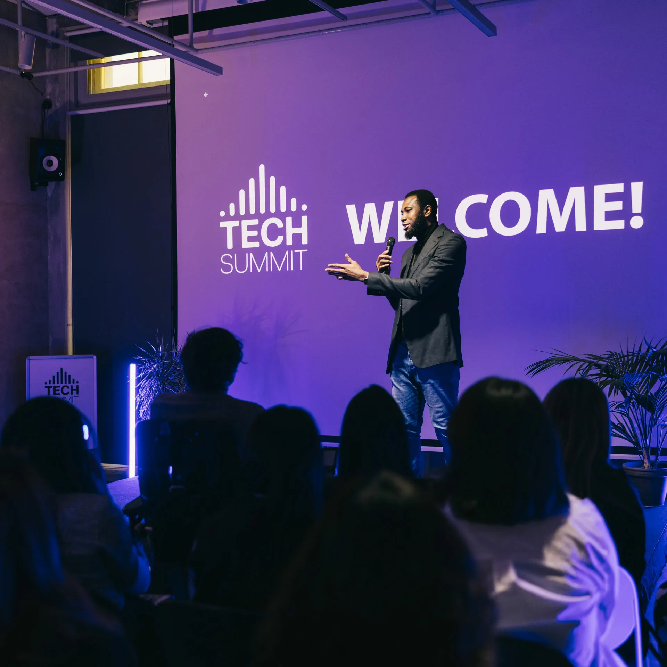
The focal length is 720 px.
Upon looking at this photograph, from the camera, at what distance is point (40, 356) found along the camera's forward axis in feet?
20.8

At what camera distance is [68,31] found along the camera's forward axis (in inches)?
265

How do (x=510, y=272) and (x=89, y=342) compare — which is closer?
(x=510, y=272)

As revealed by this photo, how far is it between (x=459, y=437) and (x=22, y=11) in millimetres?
6740

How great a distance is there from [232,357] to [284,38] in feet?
13.0

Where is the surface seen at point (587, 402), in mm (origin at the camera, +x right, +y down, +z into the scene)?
(696, 188, 1968)

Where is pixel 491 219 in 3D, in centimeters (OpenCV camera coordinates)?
(114, -82, 516)

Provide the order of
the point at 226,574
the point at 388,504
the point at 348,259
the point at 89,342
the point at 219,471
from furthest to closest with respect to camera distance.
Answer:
the point at 89,342 → the point at 348,259 → the point at 219,471 → the point at 226,574 → the point at 388,504

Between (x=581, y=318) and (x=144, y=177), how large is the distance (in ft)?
13.0

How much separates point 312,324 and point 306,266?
47cm

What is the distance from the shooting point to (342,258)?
18.6 feet

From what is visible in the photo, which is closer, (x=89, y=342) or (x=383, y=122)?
(x=383, y=122)

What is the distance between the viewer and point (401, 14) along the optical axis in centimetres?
543

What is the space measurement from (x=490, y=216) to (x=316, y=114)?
5.37ft

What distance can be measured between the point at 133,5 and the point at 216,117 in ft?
4.98

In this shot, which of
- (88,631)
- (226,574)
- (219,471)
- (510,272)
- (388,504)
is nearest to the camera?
(388,504)

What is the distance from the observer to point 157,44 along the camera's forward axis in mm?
4934

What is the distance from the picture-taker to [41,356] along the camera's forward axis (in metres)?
6.19

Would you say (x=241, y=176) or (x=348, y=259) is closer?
(x=348, y=259)

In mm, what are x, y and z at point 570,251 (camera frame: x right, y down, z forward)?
(1623, -560, 4926)

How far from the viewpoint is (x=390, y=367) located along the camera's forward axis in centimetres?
420

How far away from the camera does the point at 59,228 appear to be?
22.3 feet

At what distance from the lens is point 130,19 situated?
6.56 meters
